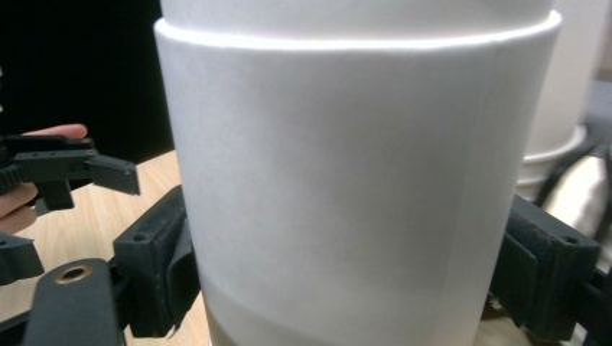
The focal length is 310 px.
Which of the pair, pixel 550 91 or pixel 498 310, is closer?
pixel 550 91

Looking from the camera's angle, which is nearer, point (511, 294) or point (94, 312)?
point (94, 312)

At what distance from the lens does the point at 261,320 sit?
0.190ft

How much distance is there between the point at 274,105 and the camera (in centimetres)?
3.9

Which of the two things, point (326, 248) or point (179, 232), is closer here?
point (326, 248)

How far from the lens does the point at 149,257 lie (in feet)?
0.208

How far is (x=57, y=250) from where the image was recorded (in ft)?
1.113

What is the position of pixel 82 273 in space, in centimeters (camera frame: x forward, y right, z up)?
(6.1, -4.3, -1.9)

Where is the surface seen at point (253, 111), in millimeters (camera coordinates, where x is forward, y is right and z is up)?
(40, -7, 8)

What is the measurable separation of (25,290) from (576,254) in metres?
0.413

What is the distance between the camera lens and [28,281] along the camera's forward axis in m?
0.309

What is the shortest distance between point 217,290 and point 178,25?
0.155 ft

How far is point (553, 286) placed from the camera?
6.5 centimetres

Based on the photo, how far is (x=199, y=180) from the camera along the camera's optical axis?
0.052 m

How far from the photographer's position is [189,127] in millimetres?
48

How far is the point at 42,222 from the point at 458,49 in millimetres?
494

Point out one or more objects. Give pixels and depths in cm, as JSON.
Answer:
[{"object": "cup", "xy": [361, 188], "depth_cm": 4.2}]

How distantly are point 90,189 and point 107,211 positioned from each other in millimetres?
76
